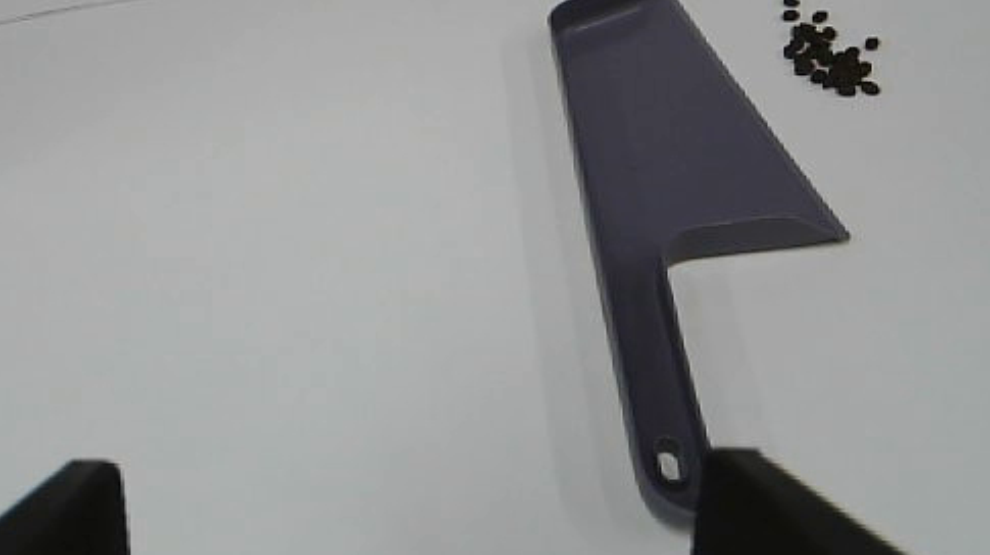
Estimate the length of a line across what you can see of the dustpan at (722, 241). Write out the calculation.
True size ≈ 11.2 cm
Opposite edges: (594, 266), (838, 220)
Apparent size = √((838 − 594)² + (266 − 220)²) = 248 px
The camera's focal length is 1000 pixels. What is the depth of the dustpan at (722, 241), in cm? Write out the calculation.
Distance = focal length × true size ÷ apparent size = 1000 × 11.2 ÷ 248 = 45.2 cm
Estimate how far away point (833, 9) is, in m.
0.56
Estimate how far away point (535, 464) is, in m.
0.40
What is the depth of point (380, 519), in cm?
39.6
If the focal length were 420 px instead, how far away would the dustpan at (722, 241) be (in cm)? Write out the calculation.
Distance = focal length × true size ÷ apparent size = 420 × 11.2 ÷ 248 = 19.0 cm
